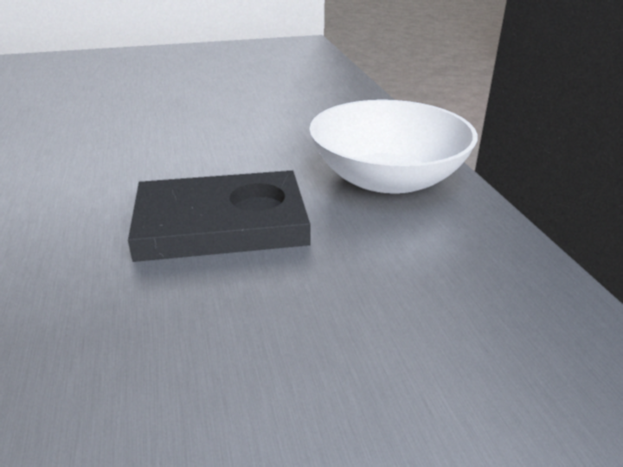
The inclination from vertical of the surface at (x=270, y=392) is 90 deg.
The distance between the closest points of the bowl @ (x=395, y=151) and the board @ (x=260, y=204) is 2 cm.
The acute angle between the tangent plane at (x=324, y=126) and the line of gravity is 23 deg.
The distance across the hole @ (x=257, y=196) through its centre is 4 cm.
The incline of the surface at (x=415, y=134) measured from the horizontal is 52 deg.
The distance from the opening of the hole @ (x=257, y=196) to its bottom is 1 cm.
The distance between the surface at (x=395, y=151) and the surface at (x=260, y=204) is 14 cm.
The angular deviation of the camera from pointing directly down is 57 deg.
